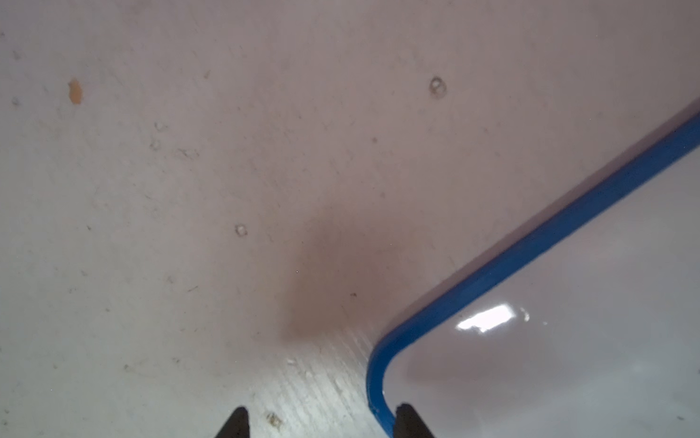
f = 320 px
1. So how far away from us is the point at x=329, y=92 in this picture?
107 millimeters
2. Does the gap between the lens and the point at x=228, y=158 exceed 190 millimeters? Yes or no?
no
3. What is the depth value of the point at x=319, y=251?
112 millimeters
4. Quick one: depth of the point at x=245, y=305?
116 millimeters
5. Say the depth of the point at x=27, y=425.
127 millimeters
6. Estimate how far from the lens the point at x=402, y=155 is.
107 millimeters
